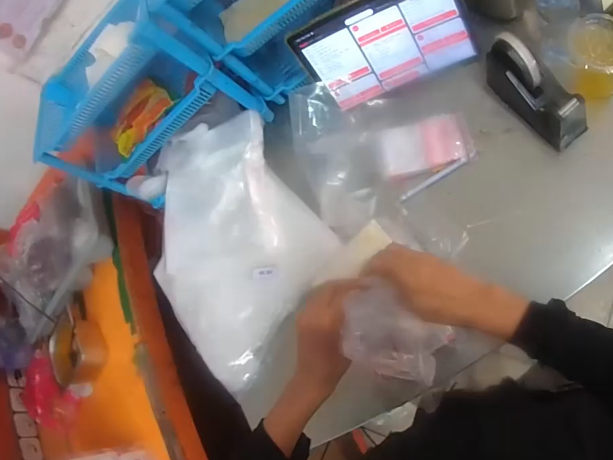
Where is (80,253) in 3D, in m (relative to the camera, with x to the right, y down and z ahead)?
(-0.520, 0.058, 0.847)

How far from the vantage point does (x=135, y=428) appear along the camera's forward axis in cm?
86.7

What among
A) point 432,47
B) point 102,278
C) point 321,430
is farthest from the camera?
point 102,278

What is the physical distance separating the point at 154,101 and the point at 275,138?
0.754 feet

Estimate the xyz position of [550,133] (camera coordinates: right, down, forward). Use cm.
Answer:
(31.6, -12.5, 46.2)

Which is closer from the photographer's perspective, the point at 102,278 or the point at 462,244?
the point at 462,244

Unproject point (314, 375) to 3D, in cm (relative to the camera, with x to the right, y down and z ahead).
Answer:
(0.6, 13.9, 37.9)

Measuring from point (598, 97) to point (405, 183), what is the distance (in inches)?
12.29

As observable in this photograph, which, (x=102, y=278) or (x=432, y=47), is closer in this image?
(x=432, y=47)

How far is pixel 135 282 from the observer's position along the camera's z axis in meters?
0.904

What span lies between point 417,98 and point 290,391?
17.84 inches

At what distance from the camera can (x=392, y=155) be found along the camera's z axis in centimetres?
57.5

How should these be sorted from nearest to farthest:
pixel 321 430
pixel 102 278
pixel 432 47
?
pixel 321 430, pixel 432 47, pixel 102 278

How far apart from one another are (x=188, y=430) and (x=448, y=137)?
29.67 inches

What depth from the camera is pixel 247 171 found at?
2.183ft

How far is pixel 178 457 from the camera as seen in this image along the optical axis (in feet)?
2.378

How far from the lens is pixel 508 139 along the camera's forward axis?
51.3cm

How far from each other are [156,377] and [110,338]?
0.209 m

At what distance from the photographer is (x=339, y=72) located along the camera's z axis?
0.595m

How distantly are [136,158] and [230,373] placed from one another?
1.284 feet

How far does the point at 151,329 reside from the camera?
0.879m

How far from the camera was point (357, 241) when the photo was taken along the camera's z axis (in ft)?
1.547
